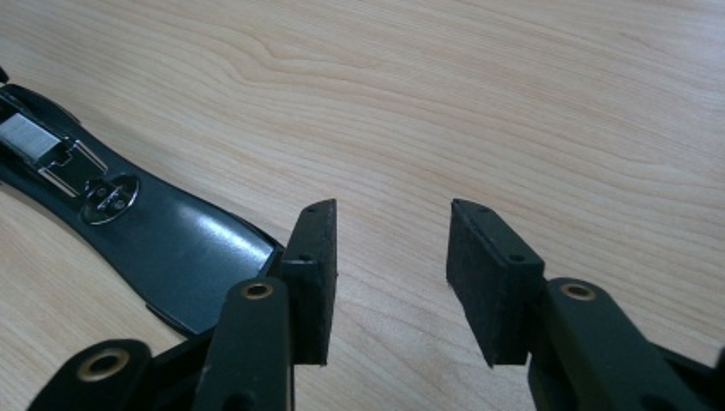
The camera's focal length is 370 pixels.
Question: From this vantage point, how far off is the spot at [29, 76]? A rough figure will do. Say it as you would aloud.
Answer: Twenty-five centimetres.

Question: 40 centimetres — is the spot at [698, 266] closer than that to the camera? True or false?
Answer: True.

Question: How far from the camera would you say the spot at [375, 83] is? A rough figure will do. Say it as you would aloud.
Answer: Twenty-two centimetres.

